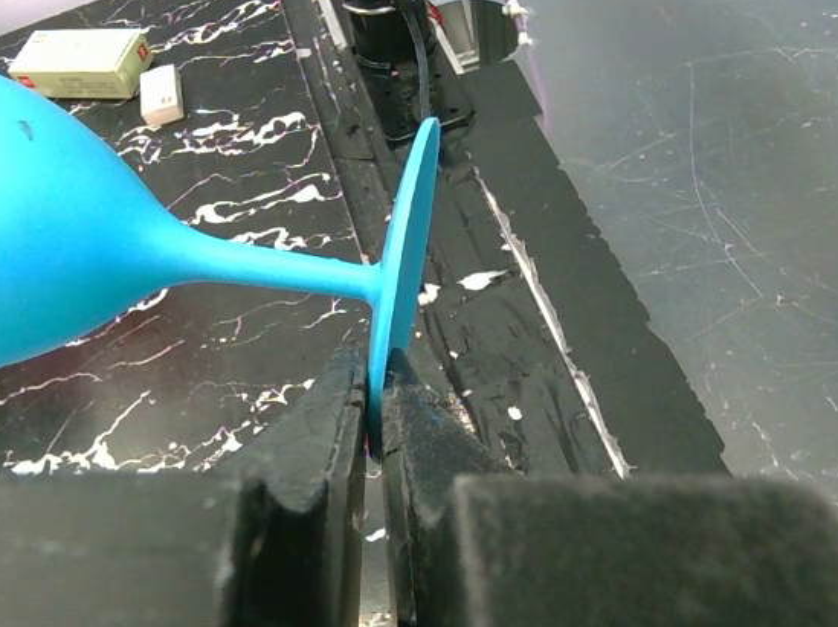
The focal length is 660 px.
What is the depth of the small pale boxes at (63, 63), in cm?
58.4
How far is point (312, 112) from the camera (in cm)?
52.7
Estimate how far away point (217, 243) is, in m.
0.150
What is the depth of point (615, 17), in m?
0.521
